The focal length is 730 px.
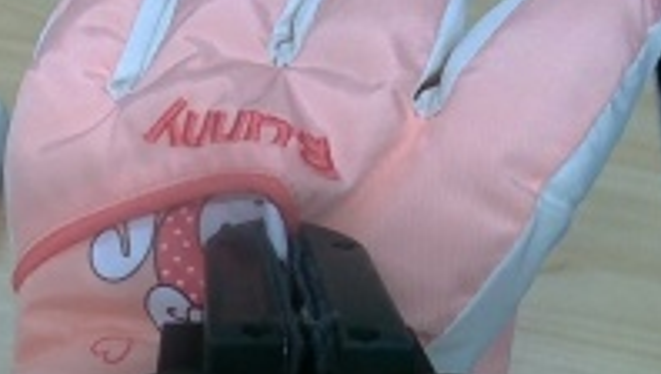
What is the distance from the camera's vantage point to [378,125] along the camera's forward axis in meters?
0.135

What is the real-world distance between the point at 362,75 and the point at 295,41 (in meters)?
0.017

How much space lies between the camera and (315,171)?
0.127m

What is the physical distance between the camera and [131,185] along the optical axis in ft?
0.409

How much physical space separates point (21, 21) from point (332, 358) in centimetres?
27.3

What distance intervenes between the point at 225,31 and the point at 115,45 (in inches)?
0.89

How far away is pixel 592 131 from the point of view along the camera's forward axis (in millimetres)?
138

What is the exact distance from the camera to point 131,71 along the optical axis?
14.2 centimetres

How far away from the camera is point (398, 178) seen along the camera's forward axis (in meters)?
0.133

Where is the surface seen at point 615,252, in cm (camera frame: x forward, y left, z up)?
(28.7, -10.3, -2.5)

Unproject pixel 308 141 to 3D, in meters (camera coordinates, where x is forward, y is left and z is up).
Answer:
(0.129, 0.004, 0.008)

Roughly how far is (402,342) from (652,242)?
24.1cm

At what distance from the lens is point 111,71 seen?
14.1cm

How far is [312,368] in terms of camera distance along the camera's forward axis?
83mm

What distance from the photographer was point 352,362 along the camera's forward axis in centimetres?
7.7

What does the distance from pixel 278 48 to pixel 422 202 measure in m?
0.043

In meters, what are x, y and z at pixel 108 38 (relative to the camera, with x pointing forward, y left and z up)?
(0.145, 0.045, 0.030)
